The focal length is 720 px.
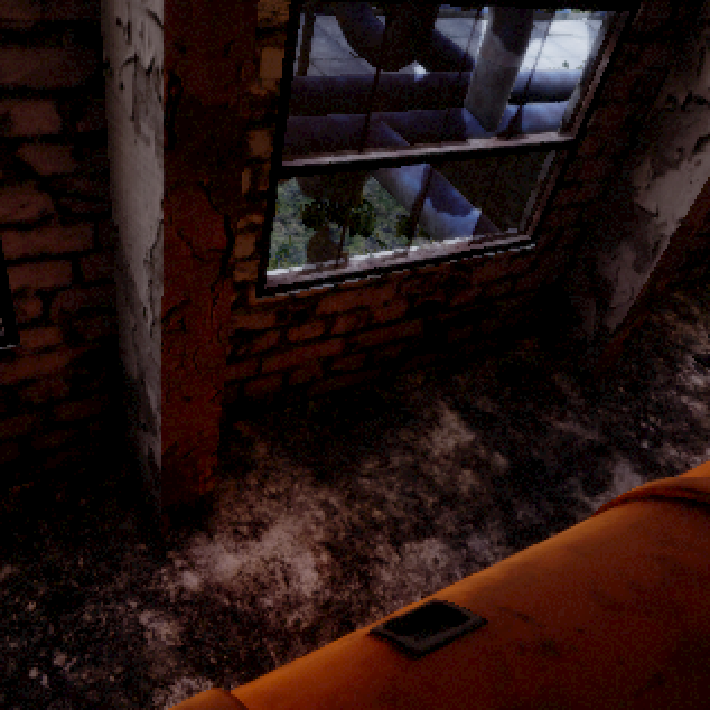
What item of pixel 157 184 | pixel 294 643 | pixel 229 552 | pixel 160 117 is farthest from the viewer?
pixel 229 552

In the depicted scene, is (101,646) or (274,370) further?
(274,370)

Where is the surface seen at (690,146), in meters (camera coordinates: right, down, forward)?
(2.81, -1.70, 6.07)

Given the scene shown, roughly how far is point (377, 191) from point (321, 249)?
1.86 metres

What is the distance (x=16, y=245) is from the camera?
416cm

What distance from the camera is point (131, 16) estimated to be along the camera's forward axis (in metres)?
3.29

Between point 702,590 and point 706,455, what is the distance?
4467 millimetres

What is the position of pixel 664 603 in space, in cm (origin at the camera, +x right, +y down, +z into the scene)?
(142, 115, 314)

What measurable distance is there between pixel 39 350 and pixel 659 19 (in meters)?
5.10

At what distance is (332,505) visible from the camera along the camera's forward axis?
5.84 m

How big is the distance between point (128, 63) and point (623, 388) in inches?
239

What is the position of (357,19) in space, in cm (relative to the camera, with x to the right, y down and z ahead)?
(6, -525, 1197)

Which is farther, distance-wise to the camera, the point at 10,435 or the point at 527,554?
the point at 10,435

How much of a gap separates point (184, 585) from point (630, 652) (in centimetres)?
326

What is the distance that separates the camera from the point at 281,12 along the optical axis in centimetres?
408

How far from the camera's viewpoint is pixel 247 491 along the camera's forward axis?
5798mm

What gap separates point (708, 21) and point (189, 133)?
14.9 ft

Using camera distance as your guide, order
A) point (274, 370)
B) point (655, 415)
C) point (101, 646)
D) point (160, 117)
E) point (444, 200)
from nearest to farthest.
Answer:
point (160, 117) → point (101, 646) → point (274, 370) → point (655, 415) → point (444, 200)

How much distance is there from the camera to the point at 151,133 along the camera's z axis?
3.41 m

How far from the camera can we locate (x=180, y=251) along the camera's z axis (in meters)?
3.74

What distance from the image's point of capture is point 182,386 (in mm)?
4399

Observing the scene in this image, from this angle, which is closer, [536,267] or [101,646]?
[101,646]

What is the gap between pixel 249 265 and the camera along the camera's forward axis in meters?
5.14
